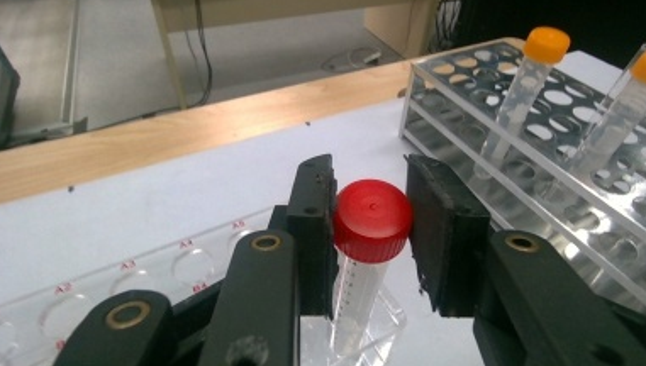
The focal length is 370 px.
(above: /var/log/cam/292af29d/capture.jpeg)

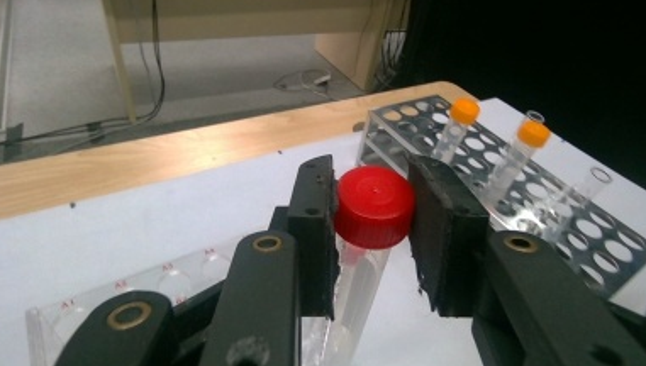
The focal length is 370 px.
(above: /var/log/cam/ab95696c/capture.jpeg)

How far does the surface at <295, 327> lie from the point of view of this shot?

Depth: 2.1 inches.

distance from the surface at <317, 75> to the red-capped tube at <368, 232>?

I'd say 84.0 inches.

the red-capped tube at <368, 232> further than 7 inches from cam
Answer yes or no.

no

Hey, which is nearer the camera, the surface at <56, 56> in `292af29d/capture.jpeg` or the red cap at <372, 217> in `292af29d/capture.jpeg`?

the red cap at <372, 217> in `292af29d/capture.jpeg`

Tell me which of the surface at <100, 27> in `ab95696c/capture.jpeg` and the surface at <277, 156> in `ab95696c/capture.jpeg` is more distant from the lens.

The surface at <100, 27> in `ab95696c/capture.jpeg`, it's more distant.

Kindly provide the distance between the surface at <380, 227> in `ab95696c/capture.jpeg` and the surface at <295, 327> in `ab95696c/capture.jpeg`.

roughly 1.9 inches

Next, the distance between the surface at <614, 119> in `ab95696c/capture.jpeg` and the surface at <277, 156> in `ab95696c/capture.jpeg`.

Approximately 38.6 inches.

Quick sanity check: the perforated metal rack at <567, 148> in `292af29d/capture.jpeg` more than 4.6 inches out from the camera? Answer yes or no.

yes

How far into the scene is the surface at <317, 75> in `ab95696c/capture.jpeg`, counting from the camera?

That's 83.9 inches.

